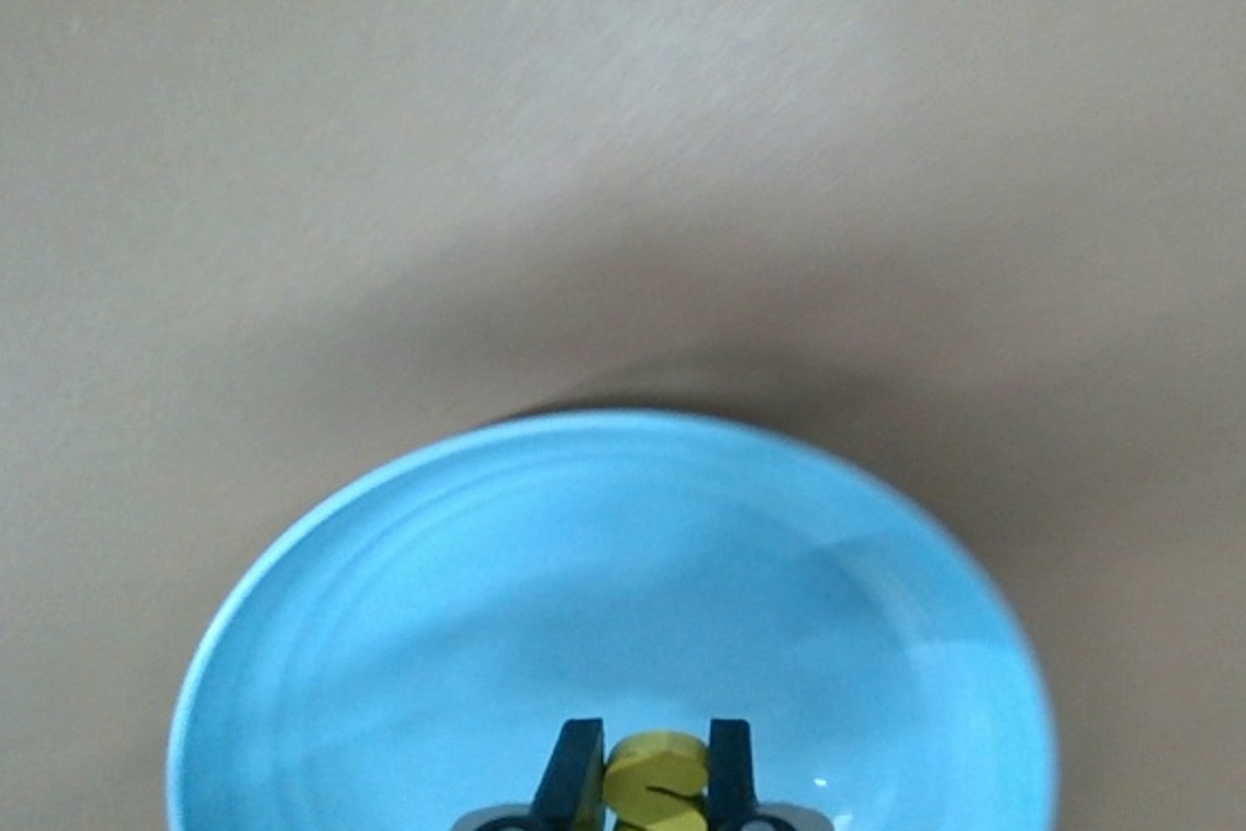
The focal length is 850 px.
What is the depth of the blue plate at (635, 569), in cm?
17.8
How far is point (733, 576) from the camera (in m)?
0.196
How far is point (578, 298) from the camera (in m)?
0.184
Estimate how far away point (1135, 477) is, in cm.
20.2
